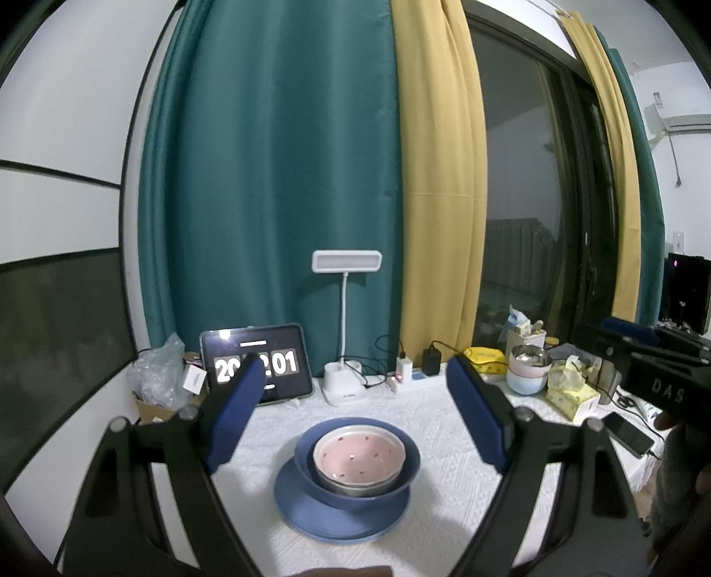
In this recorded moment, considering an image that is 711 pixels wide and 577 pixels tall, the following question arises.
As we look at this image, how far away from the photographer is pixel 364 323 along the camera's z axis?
0.693m

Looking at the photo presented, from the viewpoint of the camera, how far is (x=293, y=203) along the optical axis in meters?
0.612

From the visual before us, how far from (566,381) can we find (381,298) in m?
0.523

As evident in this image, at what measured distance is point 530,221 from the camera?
3.919 ft

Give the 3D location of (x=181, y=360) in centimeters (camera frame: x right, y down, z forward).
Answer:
(-35.4, 15.2, 46.6)

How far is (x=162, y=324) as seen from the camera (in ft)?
1.788

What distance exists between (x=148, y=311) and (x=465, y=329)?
32.52 inches

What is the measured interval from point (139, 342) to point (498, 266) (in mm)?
1436

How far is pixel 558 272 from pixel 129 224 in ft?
6.022

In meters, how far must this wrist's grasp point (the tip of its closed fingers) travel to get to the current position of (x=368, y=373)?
0.628

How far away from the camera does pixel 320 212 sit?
2.011 feet

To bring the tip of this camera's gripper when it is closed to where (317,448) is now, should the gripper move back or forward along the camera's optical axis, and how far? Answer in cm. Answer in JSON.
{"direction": "forward", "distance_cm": 19.1}

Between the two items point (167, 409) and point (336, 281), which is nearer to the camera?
point (167, 409)

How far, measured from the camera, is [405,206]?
641 mm

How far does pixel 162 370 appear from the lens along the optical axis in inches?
16.00

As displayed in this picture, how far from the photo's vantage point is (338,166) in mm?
592

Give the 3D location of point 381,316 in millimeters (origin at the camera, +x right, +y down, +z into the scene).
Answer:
(74, 79, 719)

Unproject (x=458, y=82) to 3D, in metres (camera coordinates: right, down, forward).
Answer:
(0.275, -0.536, 0.528)

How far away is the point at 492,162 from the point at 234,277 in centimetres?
123.4

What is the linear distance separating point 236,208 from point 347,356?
17.31 inches

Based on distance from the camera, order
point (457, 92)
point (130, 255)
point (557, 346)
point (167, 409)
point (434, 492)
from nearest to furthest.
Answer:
point (434, 492) → point (167, 409) → point (130, 255) → point (457, 92) → point (557, 346)

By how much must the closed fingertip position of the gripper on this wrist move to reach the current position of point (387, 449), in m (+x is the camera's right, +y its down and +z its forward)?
(0.049, 0.200, 0.210)

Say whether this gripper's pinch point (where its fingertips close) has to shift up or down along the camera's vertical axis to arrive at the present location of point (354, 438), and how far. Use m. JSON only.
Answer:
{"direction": "down", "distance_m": 0.194}

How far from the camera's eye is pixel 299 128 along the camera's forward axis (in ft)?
1.846

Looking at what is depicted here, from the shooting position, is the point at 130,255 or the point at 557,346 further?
the point at 557,346

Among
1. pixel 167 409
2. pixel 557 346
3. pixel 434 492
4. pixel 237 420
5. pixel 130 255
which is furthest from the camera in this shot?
pixel 557 346

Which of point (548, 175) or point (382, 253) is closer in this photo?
point (382, 253)
